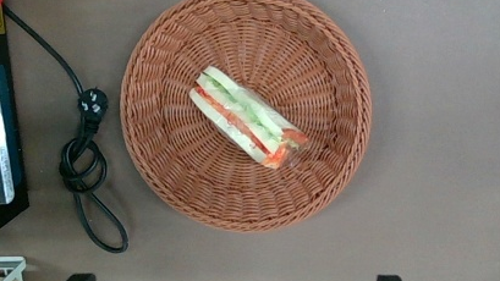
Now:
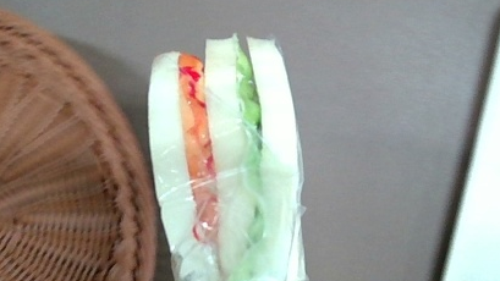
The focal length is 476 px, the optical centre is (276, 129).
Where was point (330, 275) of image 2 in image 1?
[455, 102]
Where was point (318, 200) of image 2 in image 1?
[443, 61]
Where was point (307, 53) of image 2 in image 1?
out of view
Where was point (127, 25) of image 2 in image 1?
out of view
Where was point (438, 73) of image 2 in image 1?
out of view
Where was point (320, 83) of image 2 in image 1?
out of view
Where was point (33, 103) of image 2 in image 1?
[275, 35]
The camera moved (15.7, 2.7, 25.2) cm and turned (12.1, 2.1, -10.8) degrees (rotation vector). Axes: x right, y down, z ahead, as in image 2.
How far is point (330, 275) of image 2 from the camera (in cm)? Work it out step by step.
In image 1: (455, 102)
Lens distortion: small
Without the rotation = (455, 102) rotated by (-12.1, -2.1, 10.8) degrees = (431, 235)
Disparity in x = 431 - 330 = 101 px
Pixels from centre = 431 - 276 = 155 px
Depth = (focal length · move right - pixels from centre · move ahead) / disparity = (476 · 15.7 - 155 · 25.2) / 101 = (7473.2 - 3906) / 101 = 3567.2 / 101 = 35.3 cm
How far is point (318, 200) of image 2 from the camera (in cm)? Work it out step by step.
In image 1: (443, 61)
Lens distortion: small
Without the rotation = (443, 61) rotated by (-12.1, -2.1, 10.8) degrees = (424, 192)
Disparity in x = 424 - 318 = 106 px
Pixels from centre = 424 - 276 = 148 px
Depth = (focal length · move right - pixels from centre · move ahead) / disparity = (476 · 15.7 - 148 · 25.2) / 106 = (7473.2 - 3729.6) / 106 = 3743.6 / 106 = 35.3 cm
